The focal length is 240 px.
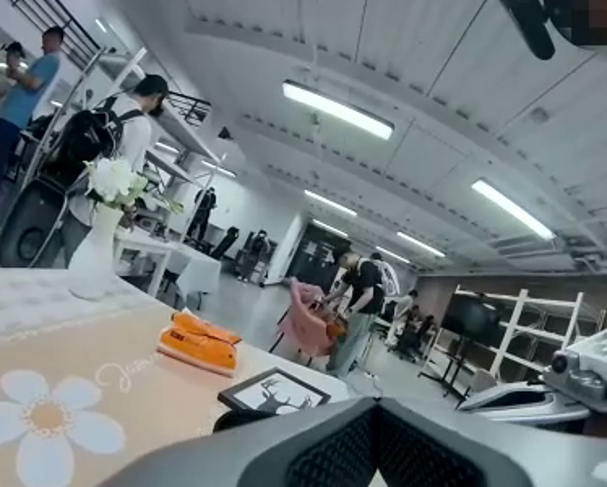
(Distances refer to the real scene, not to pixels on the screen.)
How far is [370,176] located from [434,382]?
3.818 meters

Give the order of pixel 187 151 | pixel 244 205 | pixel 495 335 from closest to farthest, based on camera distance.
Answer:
pixel 495 335, pixel 187 151, pixel 244 205

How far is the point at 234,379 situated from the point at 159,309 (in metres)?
0.331

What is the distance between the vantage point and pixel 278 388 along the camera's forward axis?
46.1cm

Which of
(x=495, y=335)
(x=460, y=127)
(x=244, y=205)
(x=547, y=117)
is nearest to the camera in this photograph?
(x=547, y=117)

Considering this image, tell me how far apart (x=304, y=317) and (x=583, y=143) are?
314.7cm

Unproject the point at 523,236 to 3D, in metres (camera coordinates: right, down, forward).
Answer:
(3.470, -0.243, 2.943)

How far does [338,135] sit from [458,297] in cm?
349.6

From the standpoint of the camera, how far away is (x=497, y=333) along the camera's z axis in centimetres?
278.9

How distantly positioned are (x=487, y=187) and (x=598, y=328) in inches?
96.22

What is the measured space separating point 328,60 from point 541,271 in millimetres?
4511

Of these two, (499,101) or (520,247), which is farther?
(520,247)

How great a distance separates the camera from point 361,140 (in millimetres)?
3343

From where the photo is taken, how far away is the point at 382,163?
3.618 meters

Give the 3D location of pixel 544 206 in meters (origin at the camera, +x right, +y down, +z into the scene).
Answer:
(2.926, -0.592, 2.136)

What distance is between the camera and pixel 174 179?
12.074 ft

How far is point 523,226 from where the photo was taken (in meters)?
2.799

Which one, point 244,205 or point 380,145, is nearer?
point 380,145

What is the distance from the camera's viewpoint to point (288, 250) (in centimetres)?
507.6

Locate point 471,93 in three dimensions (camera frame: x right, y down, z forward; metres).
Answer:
(1.327, -1.368, 1.653)

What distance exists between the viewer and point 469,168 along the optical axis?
2.519m

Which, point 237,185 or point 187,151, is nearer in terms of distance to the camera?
point 187,151

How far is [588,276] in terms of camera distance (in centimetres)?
201.8
